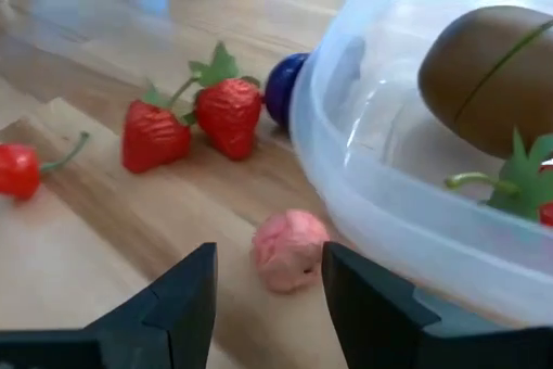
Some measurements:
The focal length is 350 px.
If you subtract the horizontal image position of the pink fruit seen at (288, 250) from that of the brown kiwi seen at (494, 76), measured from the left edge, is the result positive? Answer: yes
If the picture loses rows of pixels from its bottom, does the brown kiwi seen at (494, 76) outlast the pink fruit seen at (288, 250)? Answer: yes
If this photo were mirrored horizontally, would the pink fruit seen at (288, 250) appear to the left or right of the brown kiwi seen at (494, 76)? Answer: right
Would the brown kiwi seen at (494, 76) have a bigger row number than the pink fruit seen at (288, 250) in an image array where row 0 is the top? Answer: no
